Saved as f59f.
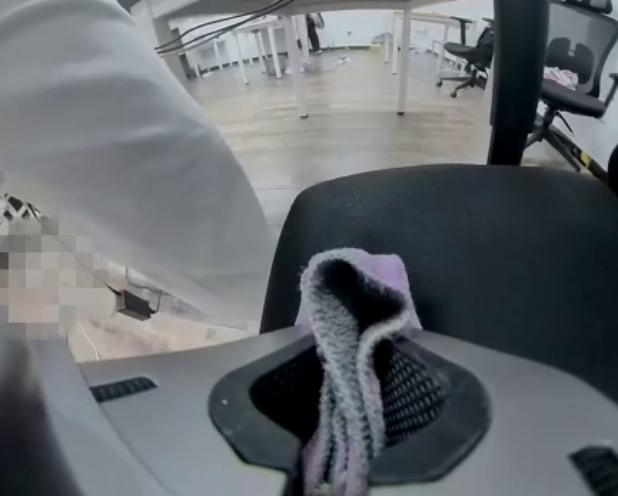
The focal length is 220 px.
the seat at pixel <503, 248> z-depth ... 4.4 inches
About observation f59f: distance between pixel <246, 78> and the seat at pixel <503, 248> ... 137.4 inches
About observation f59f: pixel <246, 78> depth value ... 98.4 inches
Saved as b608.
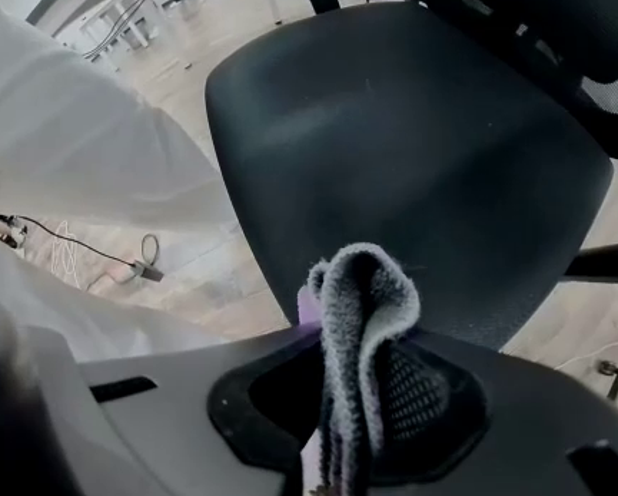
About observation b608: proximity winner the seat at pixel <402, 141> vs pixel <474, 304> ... pixel <474, 304>
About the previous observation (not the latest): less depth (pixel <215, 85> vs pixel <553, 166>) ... pixel <553, 166>
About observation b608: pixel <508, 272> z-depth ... 4.8 inches
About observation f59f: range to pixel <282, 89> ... 74.5 inches
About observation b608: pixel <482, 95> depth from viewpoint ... 6.3 inches
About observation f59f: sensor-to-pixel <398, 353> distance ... 2.5 inches
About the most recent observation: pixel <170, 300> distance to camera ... 29.1 inches
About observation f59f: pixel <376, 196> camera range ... 6.3 inches
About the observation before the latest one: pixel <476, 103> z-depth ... 46.1 inches
